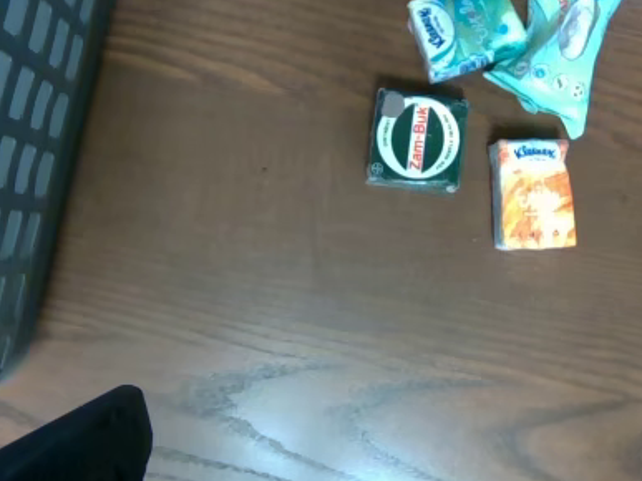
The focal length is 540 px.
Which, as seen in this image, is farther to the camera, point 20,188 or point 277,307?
point 277,307

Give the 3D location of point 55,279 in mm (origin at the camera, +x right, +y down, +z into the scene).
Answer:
(-174, 26, 390)

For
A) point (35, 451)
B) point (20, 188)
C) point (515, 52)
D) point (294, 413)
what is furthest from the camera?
point (294, 413)

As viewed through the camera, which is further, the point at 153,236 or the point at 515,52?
the point at 153,236

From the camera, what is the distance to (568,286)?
0.37 meters

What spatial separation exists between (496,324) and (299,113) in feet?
0.67

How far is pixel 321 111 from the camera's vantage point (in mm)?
383

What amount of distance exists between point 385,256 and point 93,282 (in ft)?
0.65

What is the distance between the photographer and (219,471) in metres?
0.38

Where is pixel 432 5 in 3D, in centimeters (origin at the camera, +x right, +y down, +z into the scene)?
(7.4, -15.6, 34.7)

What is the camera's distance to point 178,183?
0.39 meters

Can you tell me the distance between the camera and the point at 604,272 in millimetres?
364

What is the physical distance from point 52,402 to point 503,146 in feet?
1.12

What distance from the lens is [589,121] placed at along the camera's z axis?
37.0 cm

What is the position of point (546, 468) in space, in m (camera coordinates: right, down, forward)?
(0.158, 0.161, 0.362)

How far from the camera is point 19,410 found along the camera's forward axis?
1.276 feet

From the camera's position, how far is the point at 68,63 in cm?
33.6

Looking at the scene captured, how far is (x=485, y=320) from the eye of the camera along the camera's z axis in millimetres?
369

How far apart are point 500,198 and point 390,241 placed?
81mm

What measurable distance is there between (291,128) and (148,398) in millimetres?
206

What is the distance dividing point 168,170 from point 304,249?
0.354 ft

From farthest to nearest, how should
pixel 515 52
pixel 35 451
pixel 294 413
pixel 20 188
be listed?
pixel 294 413
pixel 515 52
pixel 20 188
pixel 35 451
